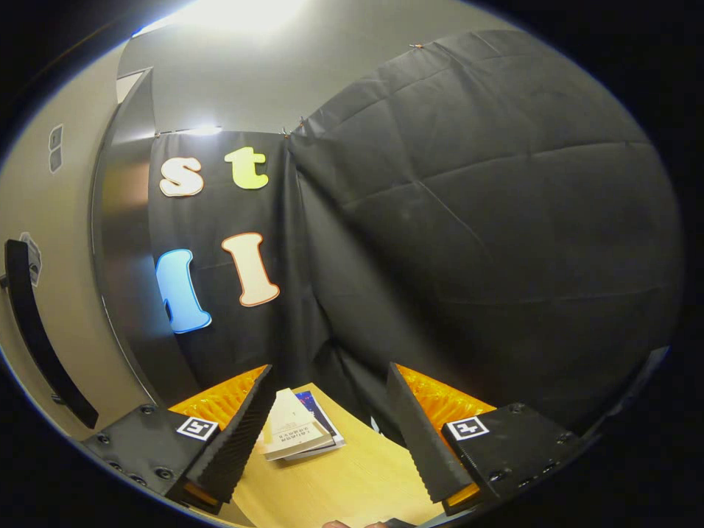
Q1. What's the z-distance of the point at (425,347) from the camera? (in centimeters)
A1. 69.2 centimeters

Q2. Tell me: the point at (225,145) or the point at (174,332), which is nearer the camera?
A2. the point at (174,332)

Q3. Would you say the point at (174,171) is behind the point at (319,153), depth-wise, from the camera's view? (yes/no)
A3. no

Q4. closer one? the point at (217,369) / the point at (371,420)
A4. the point at (217,369)

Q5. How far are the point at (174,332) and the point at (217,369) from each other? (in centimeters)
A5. 22.6 centimeters

